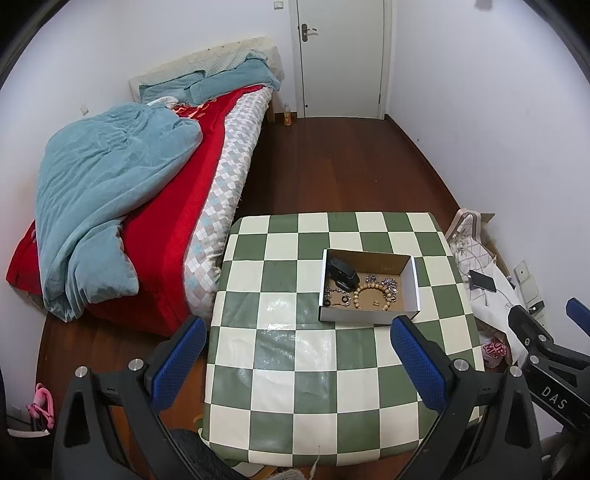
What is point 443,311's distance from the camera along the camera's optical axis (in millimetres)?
392

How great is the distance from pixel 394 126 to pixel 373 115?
0.295 metres

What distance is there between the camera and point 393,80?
1.555m

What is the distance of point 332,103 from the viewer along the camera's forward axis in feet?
6.214

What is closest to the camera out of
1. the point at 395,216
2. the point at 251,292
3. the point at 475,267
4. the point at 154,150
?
the point at 251,292

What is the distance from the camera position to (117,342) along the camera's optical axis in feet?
2.555

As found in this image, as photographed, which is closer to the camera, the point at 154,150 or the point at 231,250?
the point at 231,250

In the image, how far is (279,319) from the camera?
0.415 meters

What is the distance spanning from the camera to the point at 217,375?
349mm

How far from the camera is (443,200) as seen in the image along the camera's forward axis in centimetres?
123.3

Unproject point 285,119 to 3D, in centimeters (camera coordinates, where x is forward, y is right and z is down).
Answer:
(191.0, -10.9, -125.6)

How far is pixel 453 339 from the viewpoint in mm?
352

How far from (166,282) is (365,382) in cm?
45.6

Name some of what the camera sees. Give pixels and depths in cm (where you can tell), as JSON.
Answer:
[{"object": "open cardboard box", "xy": [412, 284], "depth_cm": 37.5}, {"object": "green-and-white checkered table", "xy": [295, 369], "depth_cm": 35.6}, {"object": "white door", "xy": [341, 58], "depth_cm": 148.8}, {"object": "wooden bead bracelet", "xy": [372, 295]}, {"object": "bed", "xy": [166, 222], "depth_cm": 52.1}]

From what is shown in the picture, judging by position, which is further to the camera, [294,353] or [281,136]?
[281,136]

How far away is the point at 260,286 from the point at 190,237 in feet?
0.715

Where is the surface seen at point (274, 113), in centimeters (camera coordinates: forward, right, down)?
(197.2, -22.6, -138.3)

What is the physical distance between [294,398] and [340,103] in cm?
236.7
